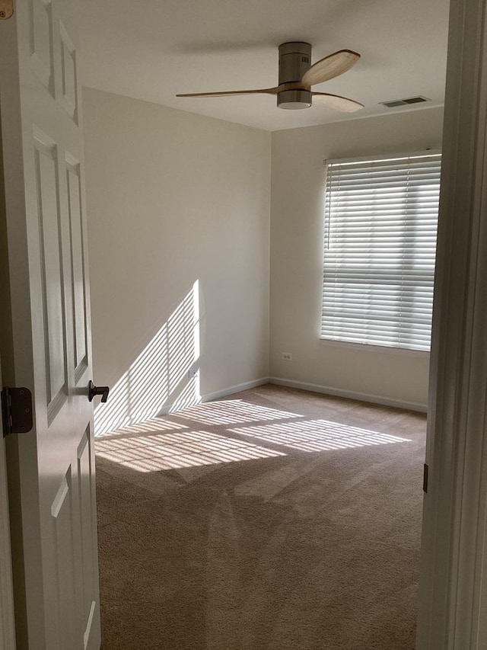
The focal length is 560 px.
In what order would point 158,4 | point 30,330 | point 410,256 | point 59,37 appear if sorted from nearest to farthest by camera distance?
point 30,330, point 59,37, point 158,4, point 410,256

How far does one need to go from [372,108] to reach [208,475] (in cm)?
343

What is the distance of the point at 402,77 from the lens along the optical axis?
3.95m

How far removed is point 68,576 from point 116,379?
10.6ft

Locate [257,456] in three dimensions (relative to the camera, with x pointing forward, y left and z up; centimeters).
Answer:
(414, -10, -97)

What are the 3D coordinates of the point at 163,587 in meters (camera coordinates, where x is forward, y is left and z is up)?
(2.55, 0.36, -1.19)

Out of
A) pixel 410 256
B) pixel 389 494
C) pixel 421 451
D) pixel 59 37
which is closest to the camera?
pixel 59 37

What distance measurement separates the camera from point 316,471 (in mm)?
3895

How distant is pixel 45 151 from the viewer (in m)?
1.34

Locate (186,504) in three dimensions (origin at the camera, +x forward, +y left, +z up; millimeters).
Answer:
(3369, 339, -1071)

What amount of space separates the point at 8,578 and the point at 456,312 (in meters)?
1.05

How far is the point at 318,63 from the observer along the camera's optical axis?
9.56 feet

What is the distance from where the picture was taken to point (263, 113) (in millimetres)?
5094

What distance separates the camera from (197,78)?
3.98m

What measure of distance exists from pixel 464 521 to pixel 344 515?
219 cm

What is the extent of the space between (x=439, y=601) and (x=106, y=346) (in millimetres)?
3694

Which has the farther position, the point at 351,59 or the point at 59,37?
the point at 351,59

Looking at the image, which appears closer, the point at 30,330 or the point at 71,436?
the point at 30,330

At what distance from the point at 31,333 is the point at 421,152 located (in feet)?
14.9

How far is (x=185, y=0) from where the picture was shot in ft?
8.87

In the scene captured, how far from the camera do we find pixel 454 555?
3.89ft

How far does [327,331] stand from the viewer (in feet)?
19.0

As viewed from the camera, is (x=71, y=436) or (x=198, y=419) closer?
(x=71, y=436)
